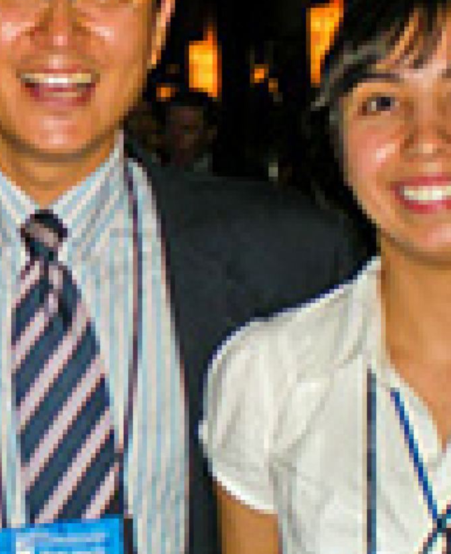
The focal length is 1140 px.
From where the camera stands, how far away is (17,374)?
1427mm

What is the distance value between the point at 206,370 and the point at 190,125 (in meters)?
4.27

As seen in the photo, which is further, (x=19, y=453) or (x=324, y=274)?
(x=324, y=274)

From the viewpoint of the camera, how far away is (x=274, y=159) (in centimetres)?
598

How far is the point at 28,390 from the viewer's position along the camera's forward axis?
4.65ft

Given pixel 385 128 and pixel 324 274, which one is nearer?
pixel 385 128

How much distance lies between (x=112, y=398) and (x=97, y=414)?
0.17ft

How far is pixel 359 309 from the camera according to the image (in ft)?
4.71

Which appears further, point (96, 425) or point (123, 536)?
point (96, 425)

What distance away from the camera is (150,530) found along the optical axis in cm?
148

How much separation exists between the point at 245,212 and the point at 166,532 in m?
0.49

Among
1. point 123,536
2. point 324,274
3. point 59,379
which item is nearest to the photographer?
point 123,536

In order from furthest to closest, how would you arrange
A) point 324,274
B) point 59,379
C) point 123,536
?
point 324,274 > point 59,379 > point 123,536

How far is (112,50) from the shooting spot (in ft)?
4.80

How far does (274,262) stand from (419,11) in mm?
497

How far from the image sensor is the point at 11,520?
1406 millimetres

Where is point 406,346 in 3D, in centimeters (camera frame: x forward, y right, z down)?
(141, 22, 9)

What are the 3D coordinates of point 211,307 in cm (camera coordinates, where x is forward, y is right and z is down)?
(159, -2, 4)

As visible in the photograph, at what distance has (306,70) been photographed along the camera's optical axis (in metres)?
7.74

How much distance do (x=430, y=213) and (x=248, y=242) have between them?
45 cm

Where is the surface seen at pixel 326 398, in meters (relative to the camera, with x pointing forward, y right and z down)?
(1.38, 0.12, 0.15)

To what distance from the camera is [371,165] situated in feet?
4.26

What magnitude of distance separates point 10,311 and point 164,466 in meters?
0.28
